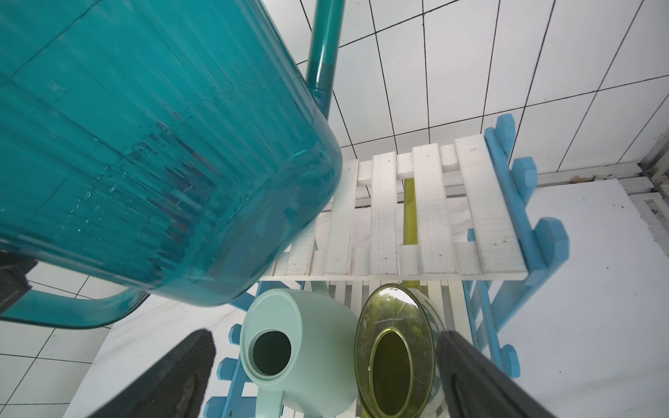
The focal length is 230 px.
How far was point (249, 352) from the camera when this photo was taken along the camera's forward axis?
25.5cm

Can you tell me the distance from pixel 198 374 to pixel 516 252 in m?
0.156

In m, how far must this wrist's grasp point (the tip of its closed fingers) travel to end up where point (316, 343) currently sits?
0.176

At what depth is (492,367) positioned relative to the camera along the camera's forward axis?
0.075m

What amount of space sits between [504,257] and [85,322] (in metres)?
0.249

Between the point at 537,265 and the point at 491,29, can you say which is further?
the point at 491,29

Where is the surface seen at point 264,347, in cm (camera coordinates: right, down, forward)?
(-7.0, 14.7, 26.6)

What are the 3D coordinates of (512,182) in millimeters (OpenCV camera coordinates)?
(113, -15, 142)

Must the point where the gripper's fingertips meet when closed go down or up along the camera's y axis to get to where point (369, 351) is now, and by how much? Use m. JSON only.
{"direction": "down", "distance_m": 0.082}

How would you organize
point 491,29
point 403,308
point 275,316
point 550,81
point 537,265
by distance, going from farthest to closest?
1. point 550,81
2. point 491,29
3. point 275,316
4. point 403,308
5. point 537,265

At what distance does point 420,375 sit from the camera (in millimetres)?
208

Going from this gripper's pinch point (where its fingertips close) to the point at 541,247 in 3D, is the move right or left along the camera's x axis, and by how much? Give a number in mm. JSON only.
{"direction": "right", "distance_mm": 107}

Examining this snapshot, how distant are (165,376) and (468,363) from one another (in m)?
0.095

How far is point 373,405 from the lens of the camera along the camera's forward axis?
0.214 m

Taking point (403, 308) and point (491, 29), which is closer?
point (403, 308)

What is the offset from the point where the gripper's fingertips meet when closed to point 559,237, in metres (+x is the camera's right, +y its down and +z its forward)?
(0.105, -0.039, 0.011)

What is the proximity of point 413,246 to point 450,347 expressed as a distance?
0.070 m

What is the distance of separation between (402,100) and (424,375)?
1.134 ft

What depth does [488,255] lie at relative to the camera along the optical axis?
13.0 centimetres

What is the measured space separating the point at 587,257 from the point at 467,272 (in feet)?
1.170

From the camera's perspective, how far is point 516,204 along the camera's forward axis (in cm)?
13.5

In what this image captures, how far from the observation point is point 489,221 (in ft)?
0.455

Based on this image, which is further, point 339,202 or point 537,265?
point 339,202

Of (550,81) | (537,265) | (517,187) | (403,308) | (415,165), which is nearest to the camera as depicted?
(537,265)

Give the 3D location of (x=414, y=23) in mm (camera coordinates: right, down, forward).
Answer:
(111, -219, 296)

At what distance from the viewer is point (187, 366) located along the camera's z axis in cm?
7.5

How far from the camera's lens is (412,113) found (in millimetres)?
390
